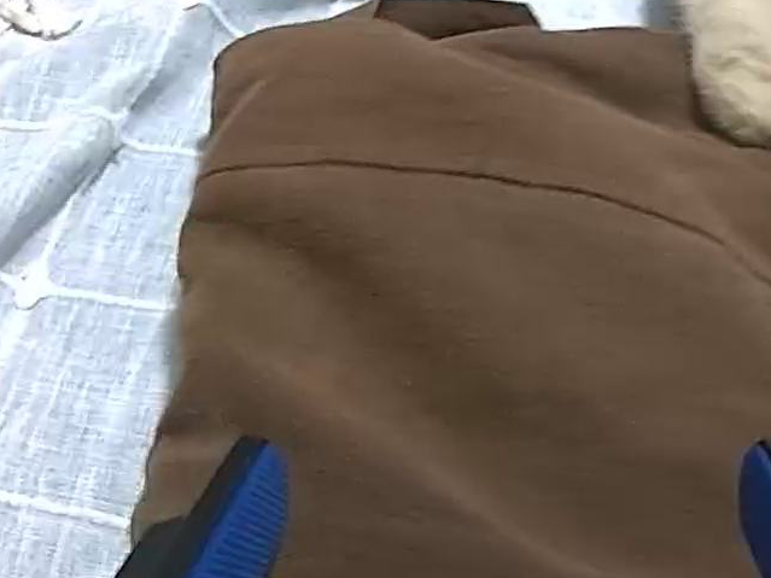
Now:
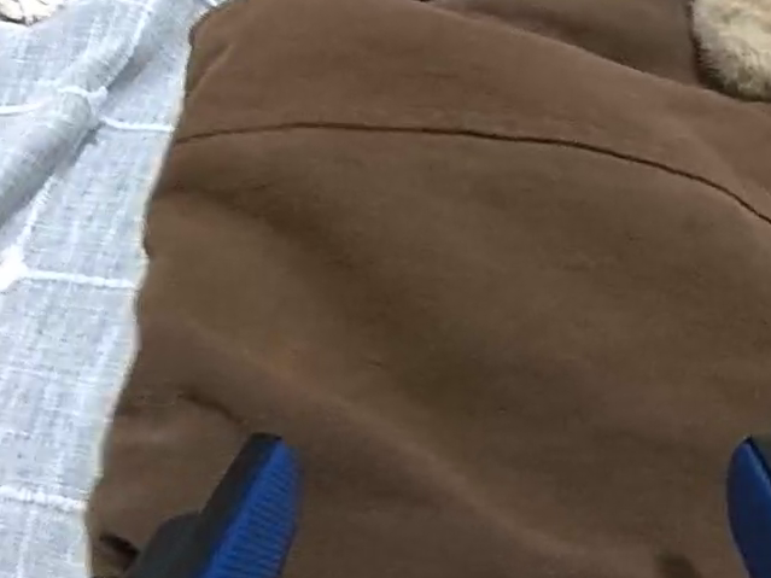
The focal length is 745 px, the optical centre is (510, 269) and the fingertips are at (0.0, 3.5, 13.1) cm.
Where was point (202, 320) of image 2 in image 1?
[245, 346]
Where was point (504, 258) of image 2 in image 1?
[526, 295]
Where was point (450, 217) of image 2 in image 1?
[475, 256]
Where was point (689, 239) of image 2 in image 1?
[692, 284]
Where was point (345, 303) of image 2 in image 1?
[377, 331]
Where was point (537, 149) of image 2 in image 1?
[554, 196]
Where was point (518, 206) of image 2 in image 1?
[537, 248]
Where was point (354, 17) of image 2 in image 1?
[380, 60]
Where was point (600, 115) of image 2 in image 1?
[610, 166]
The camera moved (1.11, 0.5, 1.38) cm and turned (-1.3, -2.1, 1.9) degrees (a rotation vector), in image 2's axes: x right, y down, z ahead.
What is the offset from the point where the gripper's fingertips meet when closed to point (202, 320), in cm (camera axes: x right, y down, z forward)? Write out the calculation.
Same point in image 1: (245, 346)
Lens distortion: too large to triangulate
Estimated depth ~ 13.7 cm
Right of the camera ~ -6.0 cm
Down from the camera ~ 1.0 cm
From the fingertips = (right, down, depth) - fingertips = (-6.0, 1.0, 13.7) - (0.0, 3.5, 13.1) = (-6.0, -2.5, 0.6) cm
Would closing now pinch that exact spot? no
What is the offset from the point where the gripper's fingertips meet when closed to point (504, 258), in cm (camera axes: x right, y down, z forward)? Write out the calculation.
Same point in image 1: (526, 295)
Lens distortion: small
Corrected for the turn = (526, 295) rotated by (1.3, 2.1, -1.9) degrees = (554, 277)
Parallax in x = 554 - 504 = 50 px
Pixels from centre = 554 - 510 = 44 px
Depth = (focal length * move right - pixels from centre * move ahead) / parallax = (745 * 1.11 - 44 * 1.38) / 50 = (826.95 - 60.72) / 50 = 766.23 / 50 = 15.3 cm
Right of the camera = (x - centre x) * depth / focal length = (504 - 510) * 15.3 / 745 = -0.1 cm
Down from the camera = (y - centre y) * depth / focal length = (258 - 269) * 15.3 / 745 = -0.2 cm
From the fingertips = (right, down, depth) - fingertips = (-0.1, -0.2, 15.3) - (0.0, 3.5, 13.1) = (-0.1, -3.7, 2.2) cm
Would closing now pinch that exact spot? no
